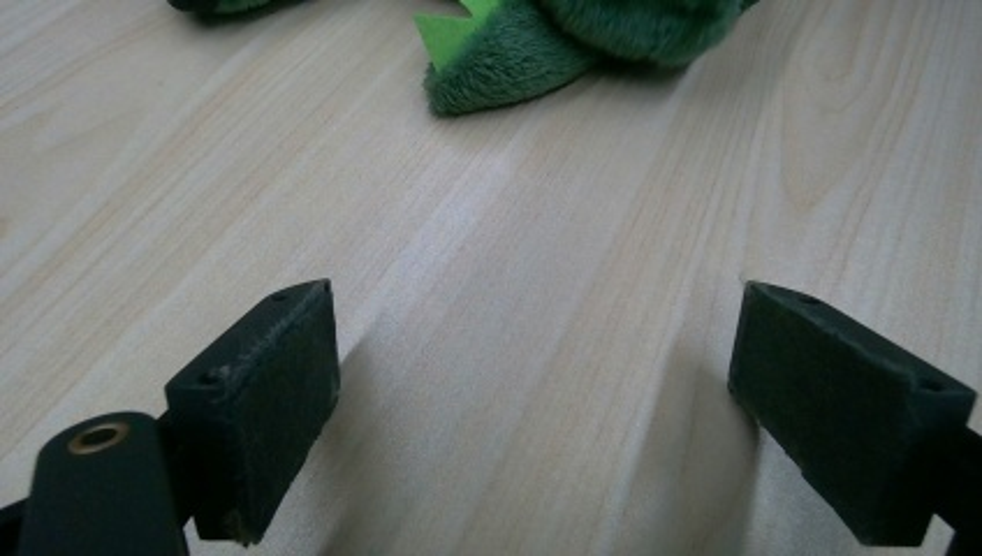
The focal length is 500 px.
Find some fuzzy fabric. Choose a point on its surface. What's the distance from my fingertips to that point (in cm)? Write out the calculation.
Where the fingertips would meet: pixel (533, 311), depth ≈ 11.4 cm
Fuzzy fabric: pixel (517, 61), depth ≈ 13.1 cm
Ahead = object depth - fingertip depth = 13.1 - 11.4 = 1.7 cm
Right of the fingertips ≈ -0.3 cm
Down from the fingertips ≈ -6.4 cm
Straight-line distance = √(ahead² + right² + down²) = √(1.7² + (-0.3)² + (-6.4)²) = 6.6 cm
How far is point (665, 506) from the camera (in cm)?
9.3
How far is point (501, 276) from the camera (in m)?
0.115
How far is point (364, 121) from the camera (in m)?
0.137
